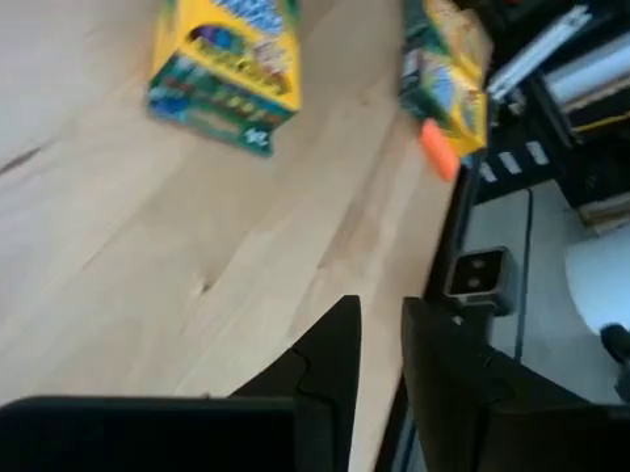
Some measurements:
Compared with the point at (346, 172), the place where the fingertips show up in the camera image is lower.
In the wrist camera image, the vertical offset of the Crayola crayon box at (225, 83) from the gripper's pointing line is 5.7cm up.
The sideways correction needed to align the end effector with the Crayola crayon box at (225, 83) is 6.6cm left.
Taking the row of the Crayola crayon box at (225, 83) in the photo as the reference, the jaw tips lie below it.
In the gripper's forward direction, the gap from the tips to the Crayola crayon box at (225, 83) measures 12.2cm.
